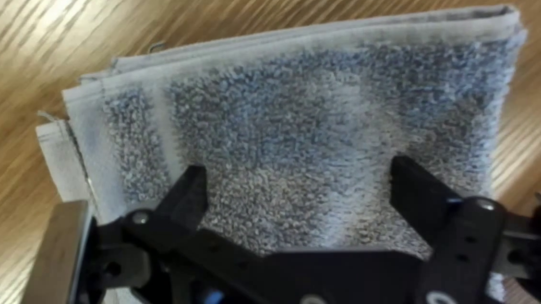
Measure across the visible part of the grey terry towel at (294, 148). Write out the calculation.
Real span ~ 17.7 cm
Opposite edges: (86, 172), (497, 126)
Apparent span = sqrt((497 - 86)**2 + (172 - 126)**2) = 414 px
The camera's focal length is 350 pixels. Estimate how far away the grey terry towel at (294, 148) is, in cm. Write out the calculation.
Depth = focal length * real span / apparent span = 350 * 17.7 / 414 = 15.0 cm
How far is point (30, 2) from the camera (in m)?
0.14
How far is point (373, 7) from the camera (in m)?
0.15
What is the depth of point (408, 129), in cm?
15.5
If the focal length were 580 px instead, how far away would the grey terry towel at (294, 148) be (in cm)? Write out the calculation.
Depth = focal length * real span / apparent span = 580 * 17.7 / 414 = 24.8 cm
